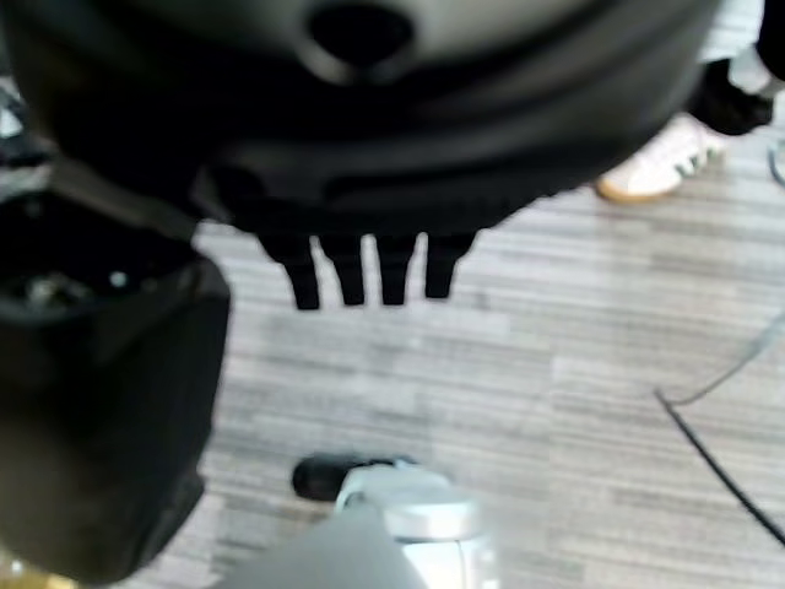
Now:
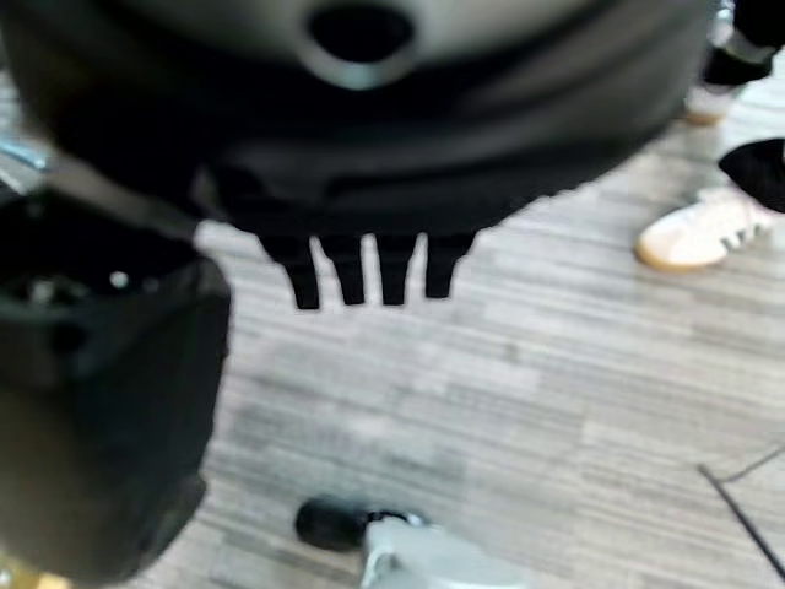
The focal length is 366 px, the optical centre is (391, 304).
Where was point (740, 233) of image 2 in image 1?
[693, 159]
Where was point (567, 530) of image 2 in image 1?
[542, 456]
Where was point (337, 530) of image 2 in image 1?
[332, 483]
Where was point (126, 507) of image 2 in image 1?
on the gripper
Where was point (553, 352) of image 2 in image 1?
[521, 296]
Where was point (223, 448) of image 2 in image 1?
hidden
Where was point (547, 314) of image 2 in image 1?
[513, 259]
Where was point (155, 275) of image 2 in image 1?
on the gripper
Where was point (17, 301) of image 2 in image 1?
on the gripper
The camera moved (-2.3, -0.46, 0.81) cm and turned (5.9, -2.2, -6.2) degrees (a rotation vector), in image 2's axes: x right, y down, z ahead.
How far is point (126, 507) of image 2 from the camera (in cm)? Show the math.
Match in image 1: it moves with the camera, so can't triangulate
Estimated depth ≈ 9.3 cm
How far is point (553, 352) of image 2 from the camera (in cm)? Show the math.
Match in image 1: (521, 296)
Lens distortion: small
Corrected for the turn = (521, 296) rotated by (-5.9, 2.2, 6.2) degrees = (536, 349)
Parallax in x = 536 − 553 = -17 px
Pixels from centre = 536 − 391 = 145 px
Depth = (focal length × move right − pixels from centre × move ahead) ÷ parallax = (366 × (-2.3) − 145 × 0.81) ÷ (-17) = (-841.8 − 117.45) ÷ (-17) = -959.25 ÷ (-17) = 56.4 cm
